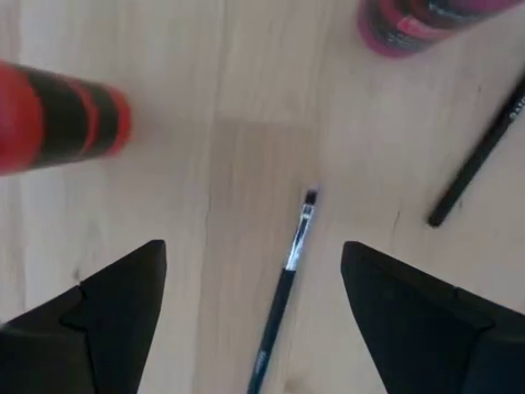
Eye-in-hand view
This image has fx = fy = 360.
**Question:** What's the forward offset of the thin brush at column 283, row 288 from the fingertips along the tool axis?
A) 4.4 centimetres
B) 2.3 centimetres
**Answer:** A

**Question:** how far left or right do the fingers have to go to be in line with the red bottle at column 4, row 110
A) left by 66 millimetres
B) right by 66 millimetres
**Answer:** A

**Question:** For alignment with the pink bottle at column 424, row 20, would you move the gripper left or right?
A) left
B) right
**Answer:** B

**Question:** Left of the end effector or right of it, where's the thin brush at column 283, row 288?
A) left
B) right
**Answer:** B

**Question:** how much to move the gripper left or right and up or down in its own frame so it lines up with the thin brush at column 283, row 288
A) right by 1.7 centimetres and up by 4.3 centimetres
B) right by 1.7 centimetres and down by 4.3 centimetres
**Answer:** B

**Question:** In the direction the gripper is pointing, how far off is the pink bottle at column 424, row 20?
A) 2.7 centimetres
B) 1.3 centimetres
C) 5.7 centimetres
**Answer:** B

